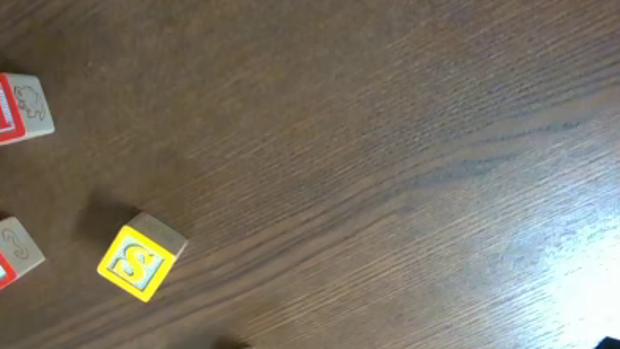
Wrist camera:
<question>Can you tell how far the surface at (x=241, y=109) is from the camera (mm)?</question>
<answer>270 mm</answer>
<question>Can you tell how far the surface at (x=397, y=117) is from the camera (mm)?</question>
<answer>273 mm</answer>
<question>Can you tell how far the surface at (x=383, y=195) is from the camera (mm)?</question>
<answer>279 mm</answer>
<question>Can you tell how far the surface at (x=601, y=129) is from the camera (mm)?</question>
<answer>277 mm</answer>
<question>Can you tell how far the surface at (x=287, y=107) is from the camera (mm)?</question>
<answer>270 mm</answer>
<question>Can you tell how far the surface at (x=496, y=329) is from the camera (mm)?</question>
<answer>293 mm</answer>
